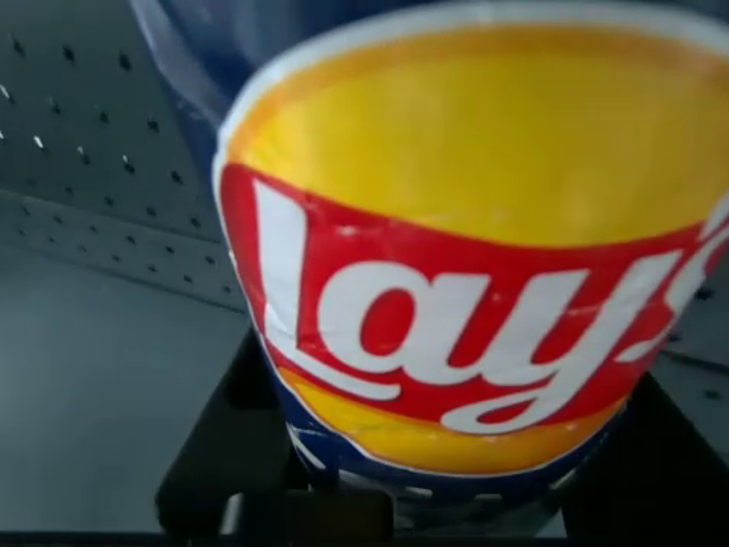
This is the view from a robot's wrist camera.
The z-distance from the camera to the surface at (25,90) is 22.2 cm.
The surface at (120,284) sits 30.2 cm from the camera.
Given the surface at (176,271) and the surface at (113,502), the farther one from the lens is the surface at (176,271).
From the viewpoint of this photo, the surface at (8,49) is 20.8 cm away.
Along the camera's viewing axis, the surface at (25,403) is 26.9 cm out.
